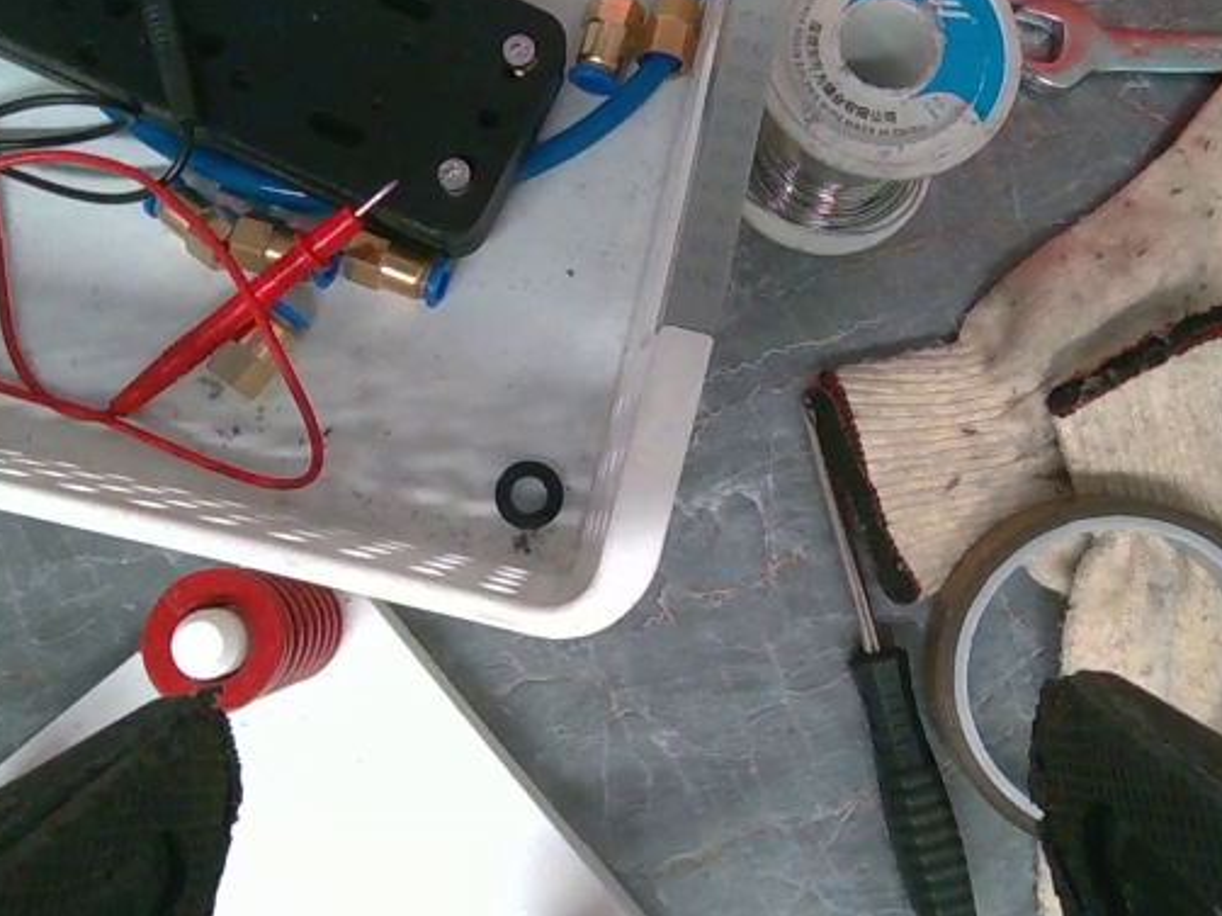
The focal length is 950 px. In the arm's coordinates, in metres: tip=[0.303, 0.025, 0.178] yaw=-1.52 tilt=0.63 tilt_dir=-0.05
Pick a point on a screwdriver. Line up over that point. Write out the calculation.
Screwdriver: at (921, 820)
Spot straight below the gripper: (582, 655)
Gap right in the picture ≈ 0.088 m
Gap up in the picture ≈ -0.049 m
Picture right, in the arm's axes = (cos(yaw), sin(yaw)) = (cos(-1.52), sin(-1.52)) = (0.051, -0.999)
Picture up, in the arm's axes = (-sin(yaw), cos(yaw)) = (0.999, 0.051)
Move = gap right × picture right + gap up × picture up = 0.088 × (0.051, -0.999) + (-0.049) × (0.999, 0.051) = (-0.044, -0.090) m
Target = tip + move = (0.303, 0.025) + (-0.044, -0.090) = (0.259, -0.065) m
Length of the move = √((-0.044)² + (-0.090)²) = 0.100 m
Lined up already (within 0.02 m)? 0.100 ≥ 0.02, so no
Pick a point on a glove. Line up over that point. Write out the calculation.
Glove: at (953, 431)
Spot straight below the gripper: (582, 655)
Gap right in the picture ≈ 0.104 m
Gap up in the picture ≈ 0.052 m
Picture right, in the arm's axes = (cos(yaw), sin(yaw)) = (cos(-1.52), sin(-1.52)) = (0.051, -0.999)
Picture up, in the arm's axes = (-sin(yaw), cos(yaw)) = (0.999, 0.051)
Move = gap right × picture right + gap up × picture up = 0.104 × (0.051, -0.999) + 0.052 × (0.999, 0.051) = (0.057, -0.101) m
Target = tip + move = (0.303, 0.025) + (0.057, -0.101) = (0.360, -0.076) m
Length of the move = √(0.057² + (-0.101)²) = 0.116 m
Lined up already (within 0.02 m)? 0.116 ≥ 0.02, so no
